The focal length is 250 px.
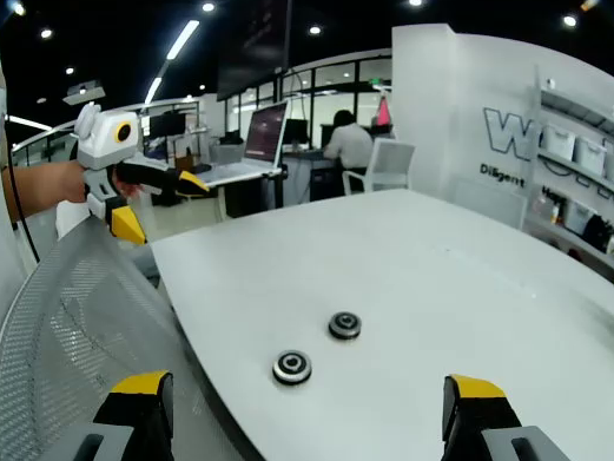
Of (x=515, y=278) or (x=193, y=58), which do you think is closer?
(x=515, y=278)

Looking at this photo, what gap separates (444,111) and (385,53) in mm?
1426

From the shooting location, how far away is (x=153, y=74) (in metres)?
2.893

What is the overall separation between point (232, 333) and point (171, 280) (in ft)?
0.587

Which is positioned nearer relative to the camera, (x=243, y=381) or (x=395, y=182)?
(x=243, y=381)

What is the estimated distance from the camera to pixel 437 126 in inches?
80.98

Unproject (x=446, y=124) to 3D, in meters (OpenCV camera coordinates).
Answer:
(1.328, -1.059, 1.990)

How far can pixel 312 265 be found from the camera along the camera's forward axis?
0.456 metres

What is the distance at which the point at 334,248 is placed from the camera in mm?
529

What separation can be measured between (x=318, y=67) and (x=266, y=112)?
3.385m

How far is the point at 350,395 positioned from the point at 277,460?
103mm

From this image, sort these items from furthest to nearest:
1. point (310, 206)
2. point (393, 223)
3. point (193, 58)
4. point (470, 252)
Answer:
point (193, 58) → point (310, 206) → point (393, 223) → point (470, 252)

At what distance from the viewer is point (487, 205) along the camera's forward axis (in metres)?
1.080

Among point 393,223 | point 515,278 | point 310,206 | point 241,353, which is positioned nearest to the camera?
point 241,353

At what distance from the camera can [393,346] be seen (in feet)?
0.916

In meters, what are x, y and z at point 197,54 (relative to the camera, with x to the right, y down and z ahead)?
(-1.621, -2.697, 2.808)

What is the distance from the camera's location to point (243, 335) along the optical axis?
0.943ft

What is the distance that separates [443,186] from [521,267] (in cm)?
196.2

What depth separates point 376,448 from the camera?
15.4cm

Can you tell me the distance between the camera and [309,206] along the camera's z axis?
793 mm

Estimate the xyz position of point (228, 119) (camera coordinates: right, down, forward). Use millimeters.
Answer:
(-1555, -2238, 4463)

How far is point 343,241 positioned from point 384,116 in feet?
7.186

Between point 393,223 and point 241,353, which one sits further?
point 393,223
